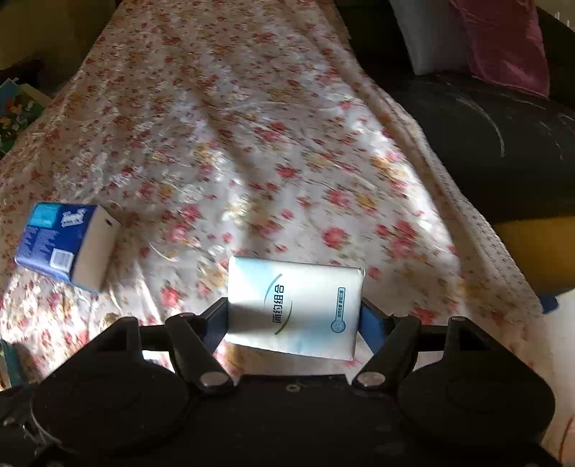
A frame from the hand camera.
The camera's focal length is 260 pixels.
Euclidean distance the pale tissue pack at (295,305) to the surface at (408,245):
18.7 cm.
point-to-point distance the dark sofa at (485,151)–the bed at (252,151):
44.7 cm.
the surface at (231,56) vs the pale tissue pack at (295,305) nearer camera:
The pale tissue pack at (295,305).
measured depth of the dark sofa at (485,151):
41.5 cm.
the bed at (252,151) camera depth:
35.0 cm.
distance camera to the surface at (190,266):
25.9 cm.
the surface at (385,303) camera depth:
22.4 cm.
